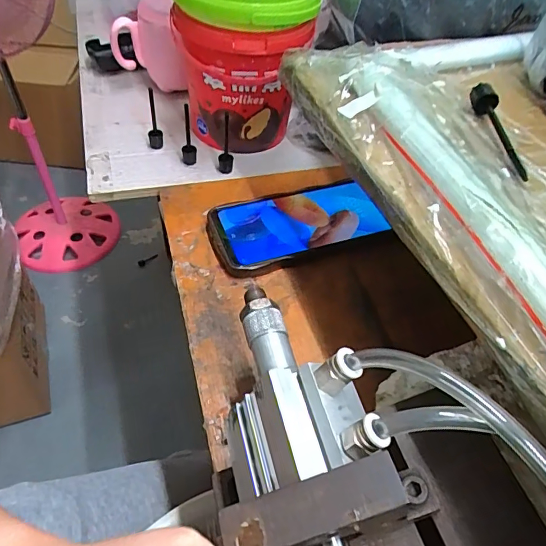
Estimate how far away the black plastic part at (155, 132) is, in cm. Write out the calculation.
Edge pixels: (151, 88), (156, 150)
Actual size across the view ≈ 6.2 cm
Apparent size = √((156 − 151)² + (150 − 88)²) = 62 px
Focal length ≈ 450 px
Depth = focal length × actual size ÷ apparent size = 450 × 6.2 ÷ 62 = 45.0 cm
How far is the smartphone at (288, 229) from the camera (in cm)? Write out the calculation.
Edge pixels: (212, 246), (378, 209)
Actual size across the view ≈ 15.2 cm
Apparent size = √((378 − 212)² + (246 − 209)²) = 170 px
Depth = focal length × actual size ÷ apparent size = 450 × 15.2 ÷ 170 = 40.2 cm
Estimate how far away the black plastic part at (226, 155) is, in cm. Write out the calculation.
Edge pixels: (228, 112), (225, 174)
Actual size across the view ≈ 6.0 cm
Apparent size = √((228 − 225)² + (174 − 112)²) = 62 px
Depth = focal length × actual size ÷ apparent size = 450 × 6.0 ÷ 62 = 43.5 cm
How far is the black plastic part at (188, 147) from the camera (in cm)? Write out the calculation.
Edge pixels: (187, 103), (187, 165)
Actual size across the view ≈ 6.1 cm
Apparent size = 165 − 103 = 62 px
Depth = focal length × actual size ÷ apparent size = 450 × 6.1 ÷ 62 = 44.3 cm
